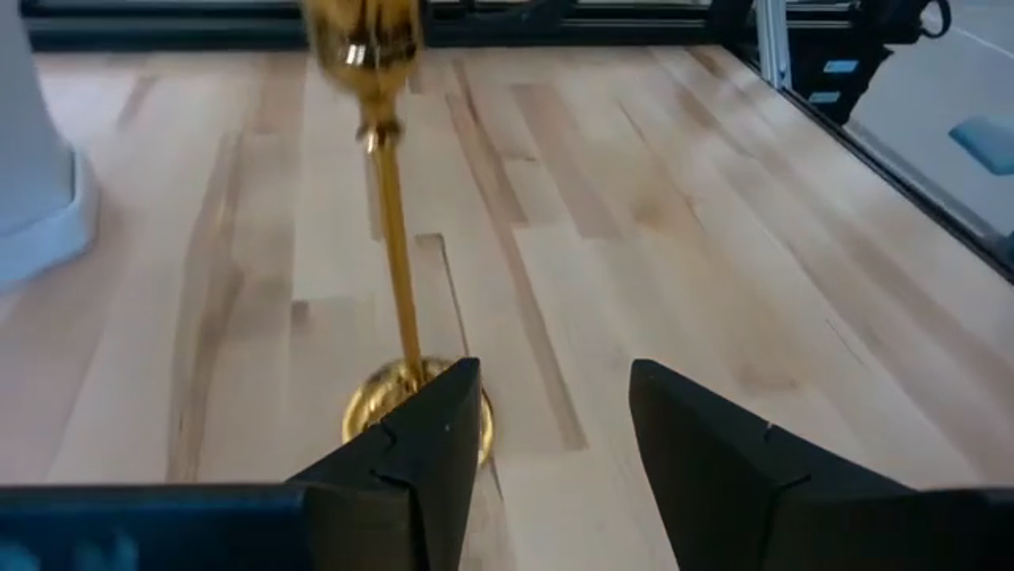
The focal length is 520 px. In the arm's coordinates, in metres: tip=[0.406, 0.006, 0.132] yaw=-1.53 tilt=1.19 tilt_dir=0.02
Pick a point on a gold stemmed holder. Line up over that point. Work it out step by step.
Gold stemmed holder: pixel (365, 32)
Spot straight below the gripper: below the image
Error right in the image ≈ -0.041 m
Error up in the image ≈ 0.035 m
Image right, in the arm's axes = (cos(yaw), sin(yaw)) = (cos(-1.53), sin(-1.53)) = (0.041, -0.999)
Image up, in the arm's axes = (-sin(yaw), cos(yaw)) = (0.999, 0.041)
Move = error right × image right + error up × image up = -0.041 × (0.041, -0.999) + 0.035 × (0.999, 0.041) = (0.033, 0.042) m
Target = tip + move = (0.406, 0.006) + (0.033, 0.042) = (0.439, 0.048) m
Length of the move = √(0.033² + 0.042²) = 0.053 m
Lined up before moving (within 0.02 m)? 0.053 ≥ 0.02, so no
